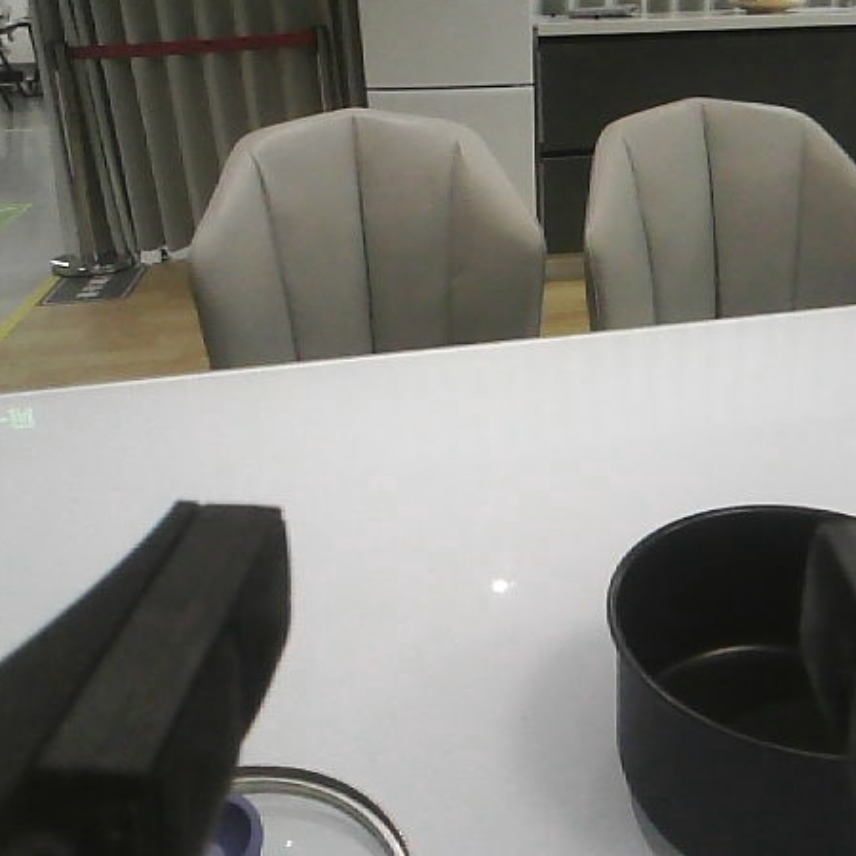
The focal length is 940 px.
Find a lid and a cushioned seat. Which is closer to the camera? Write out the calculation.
Lid: pixel (280, 809), depth ≈ 42.5 cm
Cushioned seat: pixel (362, 229), depth ≈ 126.5 cm
Comparison: 42.5 < 126.5
Closer to the camera: lid
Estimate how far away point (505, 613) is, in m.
0.546
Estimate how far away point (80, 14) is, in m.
2.787
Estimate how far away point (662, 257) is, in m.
1.333
